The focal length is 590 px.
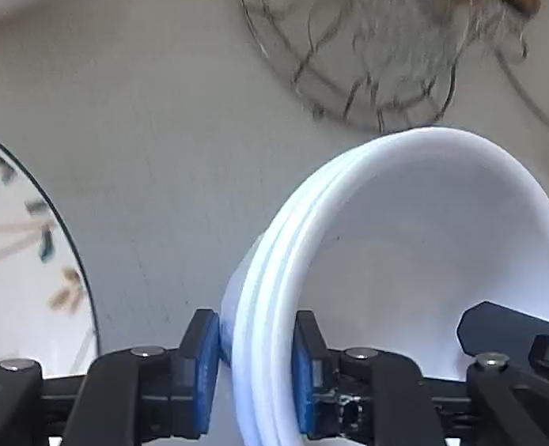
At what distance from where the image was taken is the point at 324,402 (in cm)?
10.5

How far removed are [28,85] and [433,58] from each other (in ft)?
0.642

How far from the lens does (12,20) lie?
257 mm

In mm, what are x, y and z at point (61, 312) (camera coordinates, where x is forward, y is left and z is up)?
(193, 72, -31)

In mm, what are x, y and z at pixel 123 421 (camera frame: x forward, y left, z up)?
(80, 21, -28)

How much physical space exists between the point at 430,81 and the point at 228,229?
0.614ft

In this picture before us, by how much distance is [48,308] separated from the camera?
0.194 m

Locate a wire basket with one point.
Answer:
(359,7)

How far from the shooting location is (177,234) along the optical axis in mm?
268

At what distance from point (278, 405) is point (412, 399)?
1.59 inches

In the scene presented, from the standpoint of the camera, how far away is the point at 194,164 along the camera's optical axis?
283 mm

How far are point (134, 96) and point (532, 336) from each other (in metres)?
0.207

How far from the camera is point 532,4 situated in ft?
0.783

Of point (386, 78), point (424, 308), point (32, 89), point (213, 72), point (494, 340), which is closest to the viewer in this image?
point (494, 340)

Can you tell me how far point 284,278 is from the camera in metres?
0.129

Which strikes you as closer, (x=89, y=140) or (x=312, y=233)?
(x=312, y=233)

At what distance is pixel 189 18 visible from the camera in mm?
308

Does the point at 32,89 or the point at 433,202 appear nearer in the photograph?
the point at 433,202
